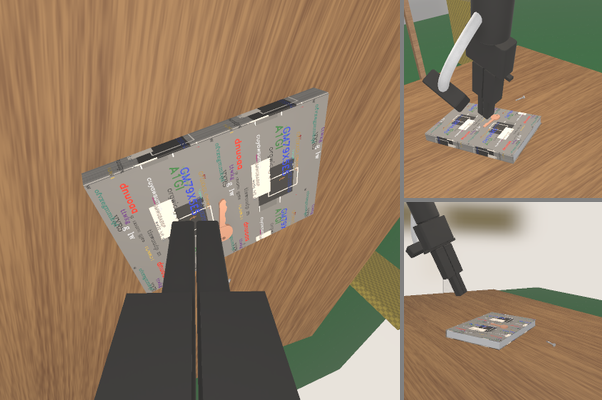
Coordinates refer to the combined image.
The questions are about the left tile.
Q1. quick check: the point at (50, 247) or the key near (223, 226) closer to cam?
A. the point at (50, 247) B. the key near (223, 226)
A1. A.

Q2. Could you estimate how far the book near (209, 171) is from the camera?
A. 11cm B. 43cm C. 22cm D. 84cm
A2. C.

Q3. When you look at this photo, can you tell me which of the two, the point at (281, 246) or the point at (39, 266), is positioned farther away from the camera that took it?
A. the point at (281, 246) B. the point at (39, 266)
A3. A.

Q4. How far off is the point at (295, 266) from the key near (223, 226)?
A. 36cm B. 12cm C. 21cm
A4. C.

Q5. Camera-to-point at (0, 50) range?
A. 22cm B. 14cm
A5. B.

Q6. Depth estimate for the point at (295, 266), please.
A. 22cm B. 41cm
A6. B.

